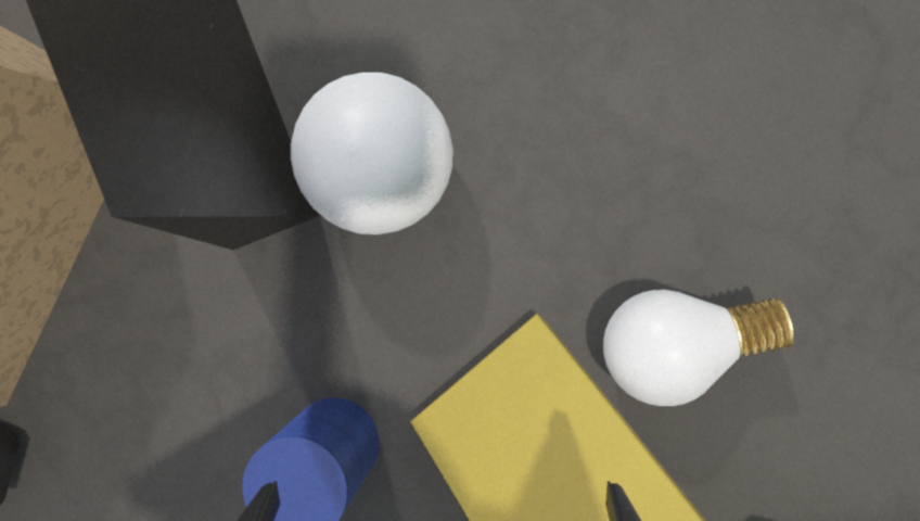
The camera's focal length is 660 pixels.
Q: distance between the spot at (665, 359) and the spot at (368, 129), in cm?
9.2 cm
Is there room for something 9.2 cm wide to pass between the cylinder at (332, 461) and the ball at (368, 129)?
no
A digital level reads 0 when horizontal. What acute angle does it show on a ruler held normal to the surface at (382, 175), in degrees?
66°
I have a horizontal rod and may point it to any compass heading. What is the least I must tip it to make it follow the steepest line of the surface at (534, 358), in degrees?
30°
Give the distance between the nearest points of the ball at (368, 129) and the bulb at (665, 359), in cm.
5.7 cm
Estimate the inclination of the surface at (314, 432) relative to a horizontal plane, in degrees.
90°
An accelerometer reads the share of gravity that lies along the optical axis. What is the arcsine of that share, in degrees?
83°
